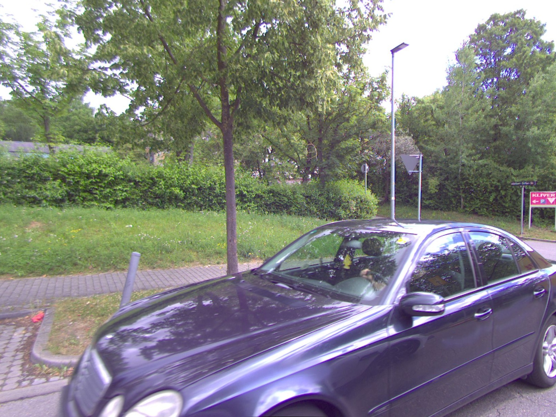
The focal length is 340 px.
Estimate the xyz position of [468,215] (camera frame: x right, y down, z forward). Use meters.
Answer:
(11.90, 0.45, 20.87)

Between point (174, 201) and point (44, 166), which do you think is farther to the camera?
point (174, 201)

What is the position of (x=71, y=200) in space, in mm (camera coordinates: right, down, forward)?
(-5730, -217, 9741)

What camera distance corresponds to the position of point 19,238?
22.4ft

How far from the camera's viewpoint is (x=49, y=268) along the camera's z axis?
6.38 metres

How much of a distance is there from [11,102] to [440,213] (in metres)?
21.7

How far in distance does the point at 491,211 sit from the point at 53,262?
22.5 metres

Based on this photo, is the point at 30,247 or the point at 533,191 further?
the point at 533,191

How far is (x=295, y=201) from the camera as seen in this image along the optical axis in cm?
1347

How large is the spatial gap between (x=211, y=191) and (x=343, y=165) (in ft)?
18.5

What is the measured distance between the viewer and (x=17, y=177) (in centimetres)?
888

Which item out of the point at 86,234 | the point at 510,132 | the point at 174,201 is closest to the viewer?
the point at 86,234

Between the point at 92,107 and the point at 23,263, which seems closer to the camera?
the point at 92,107

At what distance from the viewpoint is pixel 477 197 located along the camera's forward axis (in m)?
21.1

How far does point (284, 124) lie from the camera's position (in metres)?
4.93

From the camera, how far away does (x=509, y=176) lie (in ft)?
63.5

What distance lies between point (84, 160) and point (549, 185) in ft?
74.6

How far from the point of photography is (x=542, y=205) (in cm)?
1946

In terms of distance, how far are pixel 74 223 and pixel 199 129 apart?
4216mm

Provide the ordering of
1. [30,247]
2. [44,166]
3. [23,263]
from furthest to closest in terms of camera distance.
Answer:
1. [44,166]
2. [30,247]
3. [23,263]

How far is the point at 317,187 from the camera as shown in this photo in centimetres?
1421

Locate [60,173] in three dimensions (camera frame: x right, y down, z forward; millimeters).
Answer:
(-5837, -910, 9418)

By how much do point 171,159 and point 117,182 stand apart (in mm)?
1870
